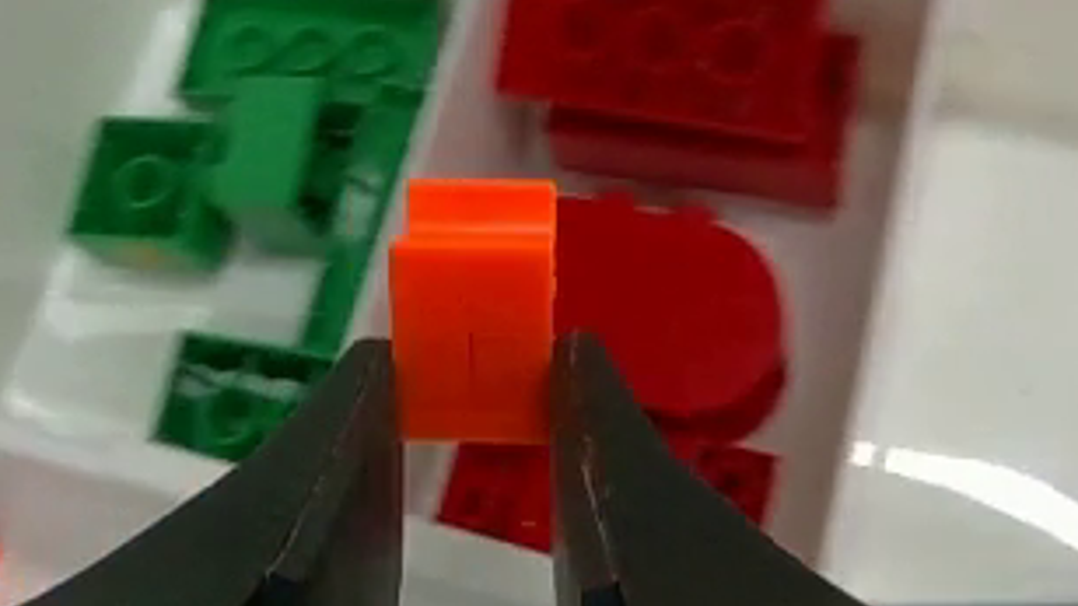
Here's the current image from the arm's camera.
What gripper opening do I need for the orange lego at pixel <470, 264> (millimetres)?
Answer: 17 millimetres
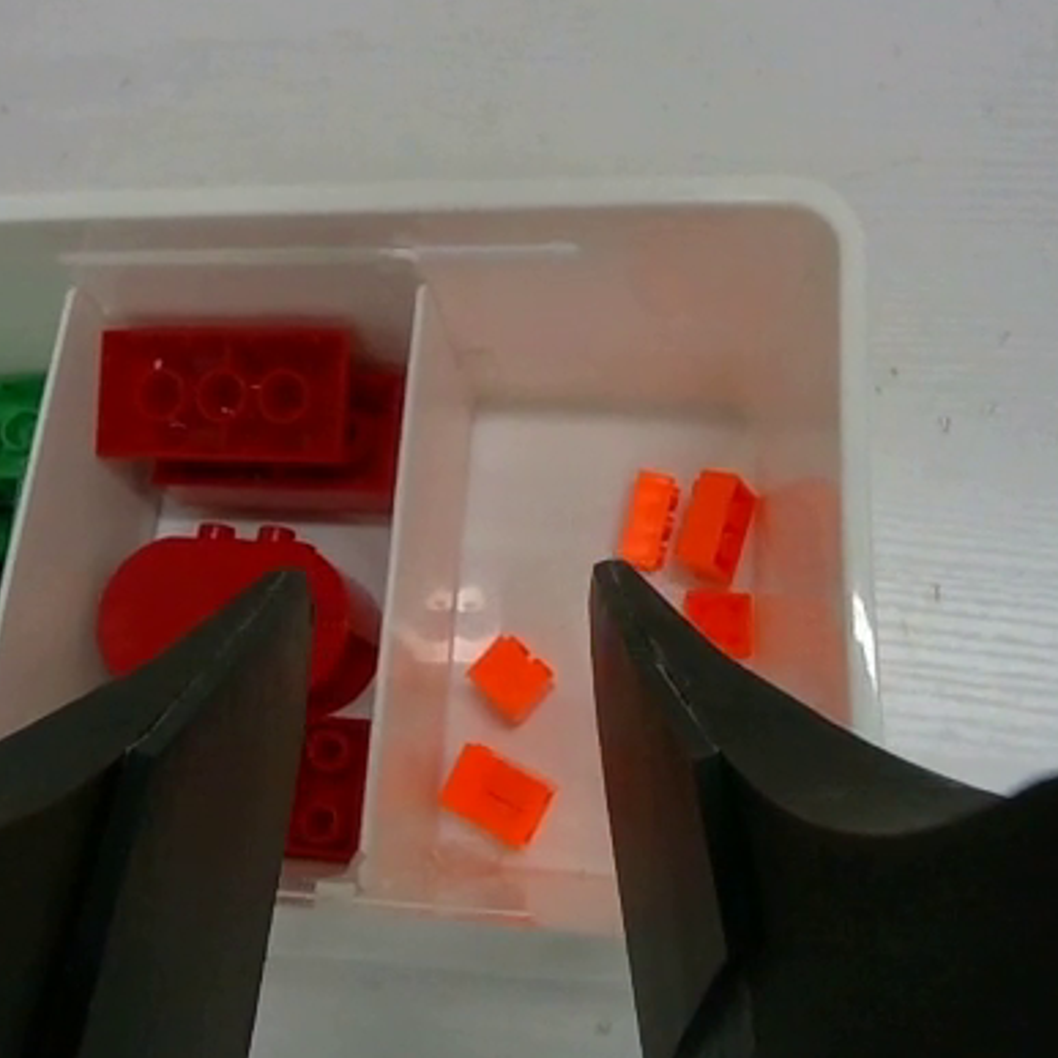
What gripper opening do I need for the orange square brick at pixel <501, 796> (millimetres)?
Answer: 16 millimetres
